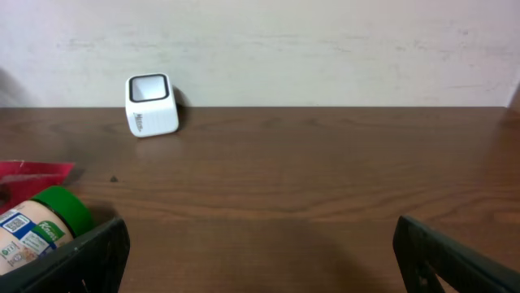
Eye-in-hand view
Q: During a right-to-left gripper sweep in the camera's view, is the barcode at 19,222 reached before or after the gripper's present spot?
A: After
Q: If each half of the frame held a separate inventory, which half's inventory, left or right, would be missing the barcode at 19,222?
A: Right
